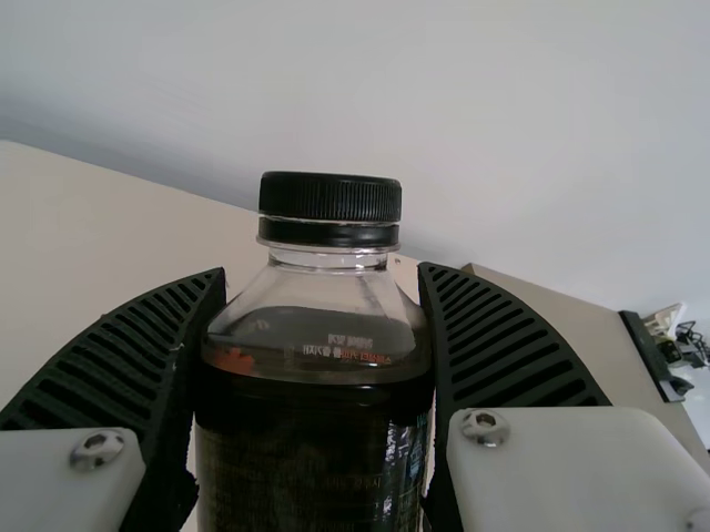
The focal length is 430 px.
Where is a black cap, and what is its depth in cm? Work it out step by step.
Location: (344, 200)
Edge pixels: (327, 245), (331, 174)
Apparent span = √((331 − 327)² + (245 − 174)²) = 71 px
Actual span ≈ 1.6 cm
Distance = focal length × actual span ÷ apparent span = 430 × 1.6 ÷ 71 = 9.7 cm
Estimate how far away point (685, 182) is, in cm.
73.5
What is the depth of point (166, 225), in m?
0.54
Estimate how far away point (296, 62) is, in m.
0.52
